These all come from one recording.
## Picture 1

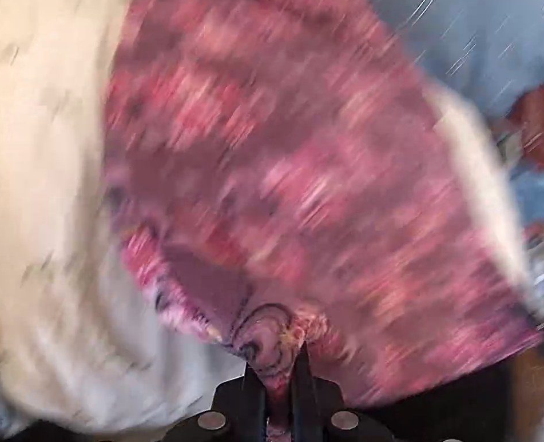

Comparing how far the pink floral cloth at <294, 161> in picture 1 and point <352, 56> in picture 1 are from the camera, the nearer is the pink floral cloth at <294, 161> in picture 1.
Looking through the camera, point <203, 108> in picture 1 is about 192 mm away.
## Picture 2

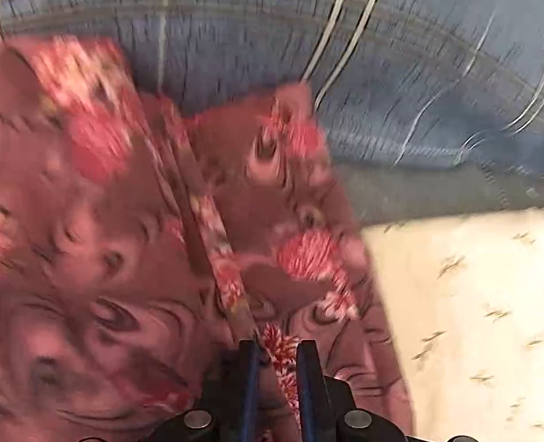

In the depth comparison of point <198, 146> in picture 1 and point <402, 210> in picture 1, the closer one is point <198, 146> in picture 1.
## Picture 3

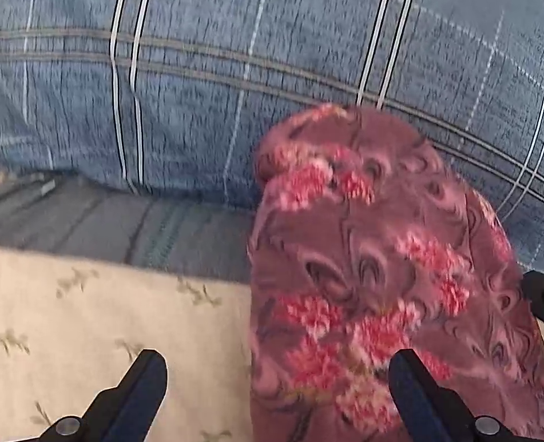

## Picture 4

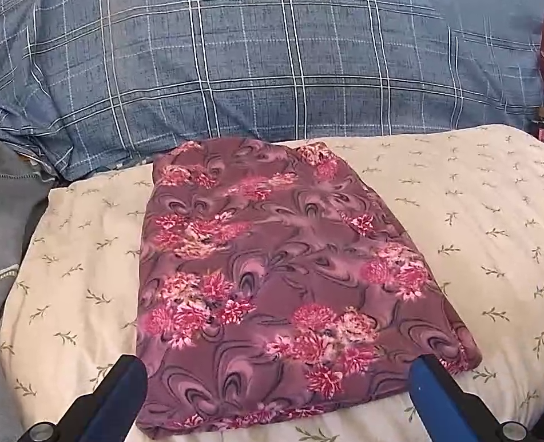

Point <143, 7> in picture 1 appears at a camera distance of 195 mm.
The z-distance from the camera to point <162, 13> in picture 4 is 512 mm.
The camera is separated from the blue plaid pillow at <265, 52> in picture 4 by 561 mm.
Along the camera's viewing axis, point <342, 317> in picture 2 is 140 mm out.
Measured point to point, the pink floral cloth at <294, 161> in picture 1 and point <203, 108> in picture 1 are 65 mm apart.
